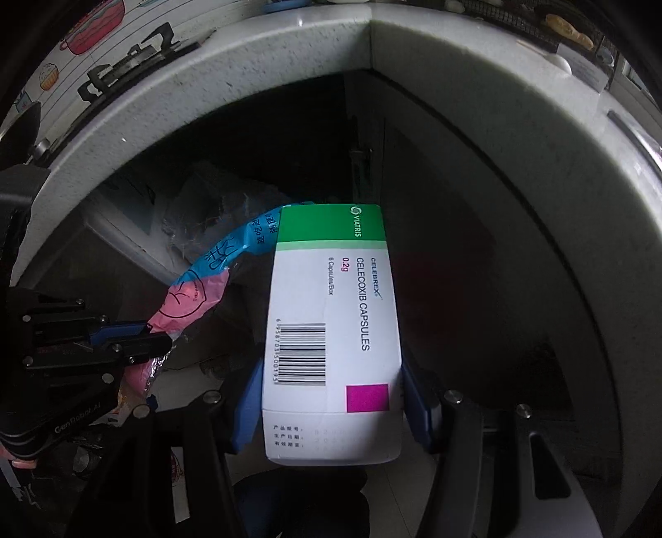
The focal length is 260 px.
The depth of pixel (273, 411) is 8.7 cm.
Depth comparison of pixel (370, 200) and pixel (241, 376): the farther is pixel (370, 200).
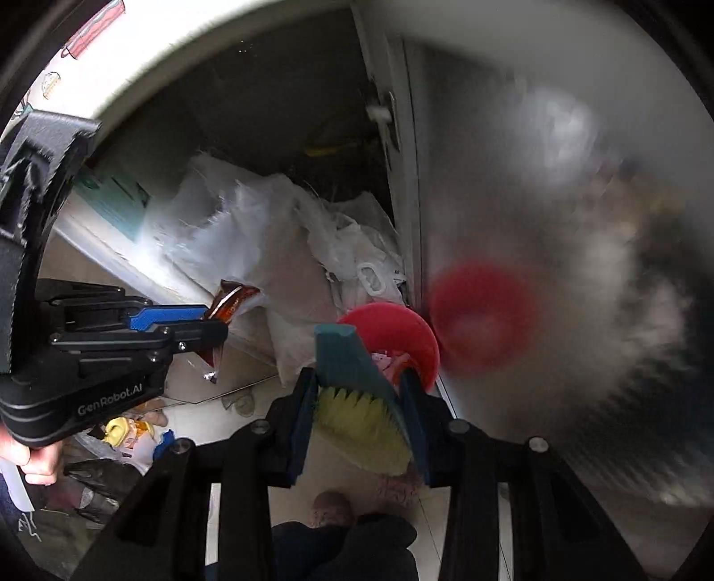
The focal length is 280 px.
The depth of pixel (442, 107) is 12.3 cm.
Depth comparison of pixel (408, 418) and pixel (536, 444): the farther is pixel (408, 418).
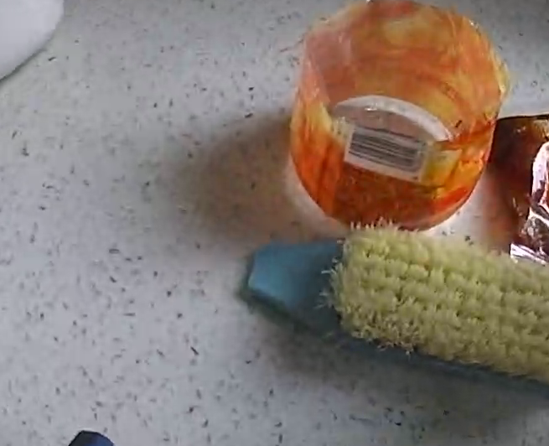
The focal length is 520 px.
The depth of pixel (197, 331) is 15.8 cm.
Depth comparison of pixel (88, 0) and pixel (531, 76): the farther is pixel (88, 0).
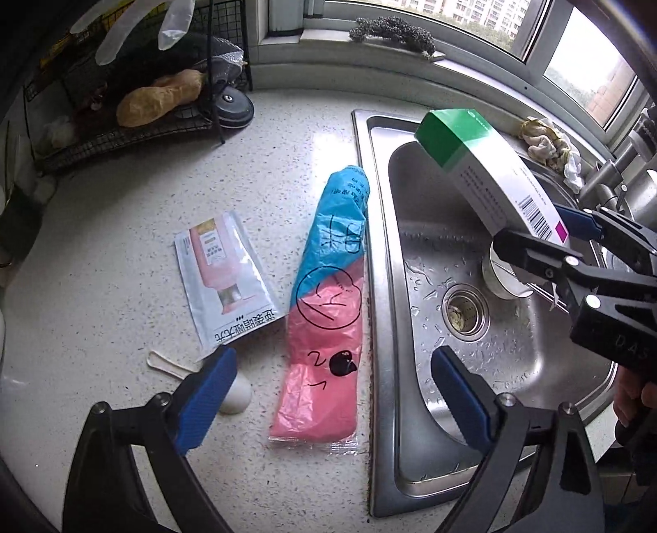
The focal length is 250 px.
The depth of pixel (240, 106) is 23.2 cm.
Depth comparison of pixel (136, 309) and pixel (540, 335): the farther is pixel (540, 335).
